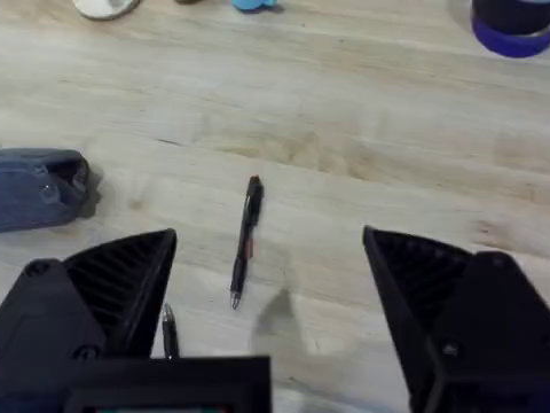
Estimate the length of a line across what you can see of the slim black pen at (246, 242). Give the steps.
True span ≈ 14.4 cm
Edges: (234, 309), (258, 177)
Apparent span = √((258 - 234)² + (309 - 177)²) = 134 px
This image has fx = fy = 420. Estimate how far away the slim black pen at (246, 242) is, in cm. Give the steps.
Distance = focal length · true span / apparent span = 420 · 14.4 / 134 = 45.1 cm
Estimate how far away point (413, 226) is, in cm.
43.7
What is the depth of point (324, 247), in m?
0.440
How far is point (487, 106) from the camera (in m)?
0.473
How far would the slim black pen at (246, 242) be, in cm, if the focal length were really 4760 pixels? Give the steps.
Distance = focal length · true span / apparent span = 4760 · 14.4 / 134 = 511.5 cm
